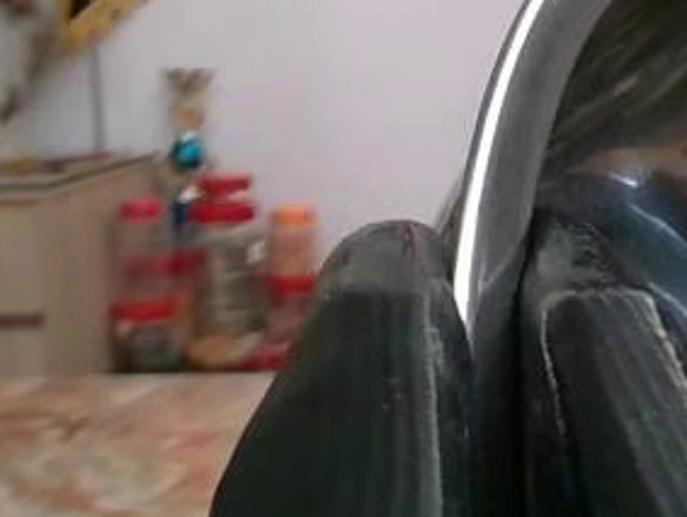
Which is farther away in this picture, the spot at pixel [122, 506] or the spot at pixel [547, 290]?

the spot at pixel [122, 506]

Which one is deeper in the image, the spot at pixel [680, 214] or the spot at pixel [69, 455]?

the spot at pixel [69, 455]

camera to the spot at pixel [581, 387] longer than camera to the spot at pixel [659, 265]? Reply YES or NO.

NO

